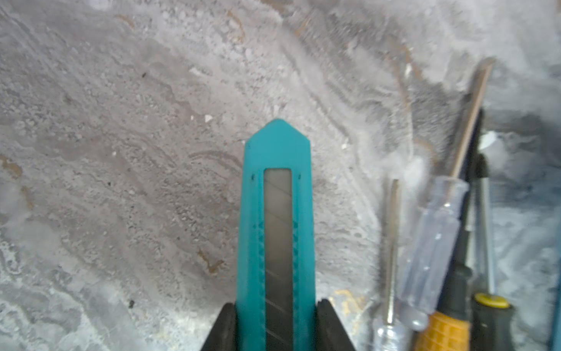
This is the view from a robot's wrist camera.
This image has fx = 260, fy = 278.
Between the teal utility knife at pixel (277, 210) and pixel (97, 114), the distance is 9.8 cm.
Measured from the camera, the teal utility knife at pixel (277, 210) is 8.9 cm away.
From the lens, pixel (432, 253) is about 13.8 cm away.
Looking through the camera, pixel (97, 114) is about 11.9 cm away.
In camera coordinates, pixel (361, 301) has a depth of 14.4 cm.
